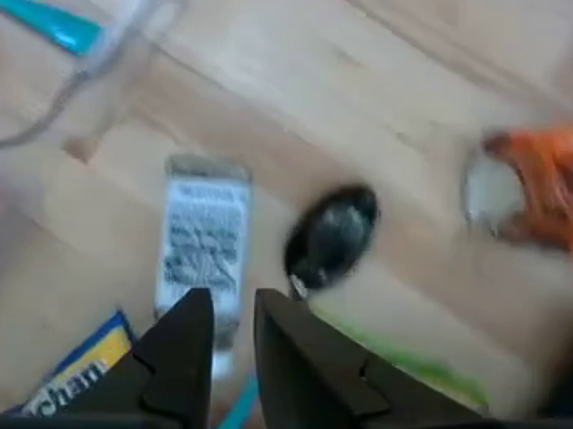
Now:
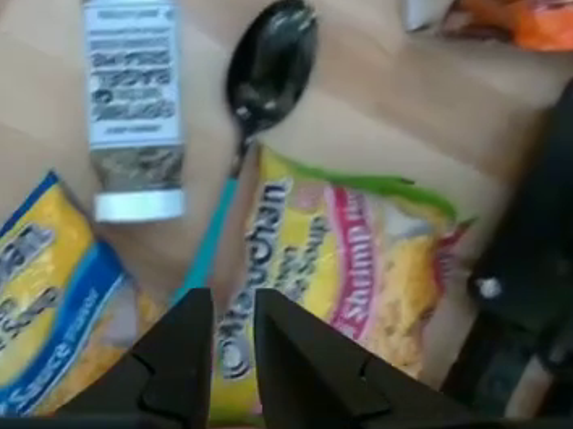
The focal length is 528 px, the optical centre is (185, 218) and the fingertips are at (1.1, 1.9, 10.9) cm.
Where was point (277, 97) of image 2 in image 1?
[328, 272]
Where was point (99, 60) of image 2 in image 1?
[175, 229]
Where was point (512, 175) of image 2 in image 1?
[551, 370]
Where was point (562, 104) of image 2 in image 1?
out of view
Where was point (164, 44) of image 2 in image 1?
[233, 226]
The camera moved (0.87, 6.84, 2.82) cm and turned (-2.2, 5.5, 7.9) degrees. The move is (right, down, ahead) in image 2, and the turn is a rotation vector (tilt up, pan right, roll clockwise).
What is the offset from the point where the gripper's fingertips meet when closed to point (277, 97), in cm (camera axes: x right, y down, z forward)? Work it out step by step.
In image 1: (328, 272)
Lens distortion: small
With the camera's turn undone = (328, 272) rotated by (2.2, -5.5, -7.9) degrees = (279, 234)
Parallax in y = 234 - 97 = 137 px
Pixels from centre = 234 - 218 = 16 px
Depth = (focal length * move down - pixels from centre * move ahead) / parallax = (528 * 6.84 - 16 * 2.82) / 137 = (3611.52 - 45.12) / 137 = 3566.4 / 137 = 26.0 cm
Right of the camera = (x - centre x) * depth / focal length = (277 - 185) * 26.0 / 528 = 4.5 cm
Down from the camera = (y - centre y) * depth / focal length = (97 - 218) * 26.0 / 528 = -6.0 cm
From the fingertips = (right, down, depth) - fingertips = (4.5, -6.0, 26.0) - (1.1, 1.9, 10.9) = (3.4, -7.9, 15.1) cm
Would closing now pinch that exact spot? no
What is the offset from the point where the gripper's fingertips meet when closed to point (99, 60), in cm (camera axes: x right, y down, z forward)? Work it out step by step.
In image 1: (175, 229)
Lens distortion: small
With the camera's turn undone = (175, 229) rotated by (2.2, -5.5, -7.9) degrees = (124, 214)
Parallax in y = 214 - 60 = 154 px
Pixels from centre = 214 - 218 = -4 px
Depth = (focal length * move down - pixels from centre * move ahead) / parallax = (528 * 6.84 - (-4) * 2.82) / 154 = (3611.52 - (-11.28)) / 154 = 3622.8 / 154 = 23.5 cm
Right of the camera = (x - centre x) * depth / focal length = (99 - 185) * 23.5 / 528 = -3.8 cm
Down from the camera = (y - centre y) * depth / focal length = (60 - 218) * 23.5 / 528 = -7.0 cm
From the fingertips = (right, down, depth) - fingertips = (-3.8, -7.0, 23.5) - (1.1, 1.9, 10.9) = (-4.9, -8.9, 12.6) cm
Would closing now pinch that exact spot? no
